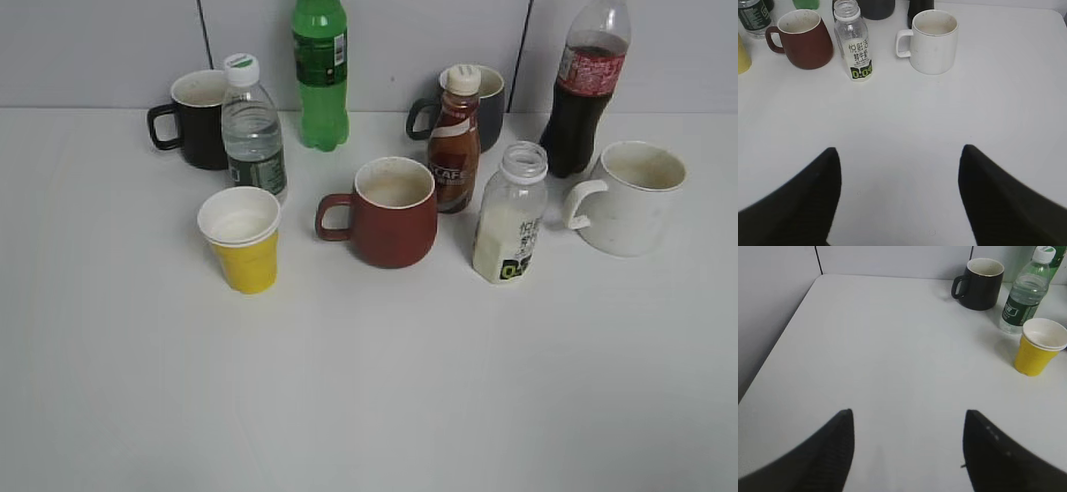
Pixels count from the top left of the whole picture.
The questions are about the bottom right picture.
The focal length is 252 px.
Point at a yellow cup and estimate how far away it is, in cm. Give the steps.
Pixel: (1039, 346)
Endpoints: (1035, 375), (1048, 319)
Span in the image = sqrt((1048 - 1035)**2 + (375 - 319)**2) = 57 px
Real span ~ 9.9 cm
Depth = focal length * real span / span in the image = 252 * 9.9 / 57 = 43.8 cm
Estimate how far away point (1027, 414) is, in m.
0.397
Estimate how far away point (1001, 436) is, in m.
0.089
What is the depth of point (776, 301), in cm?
55.8
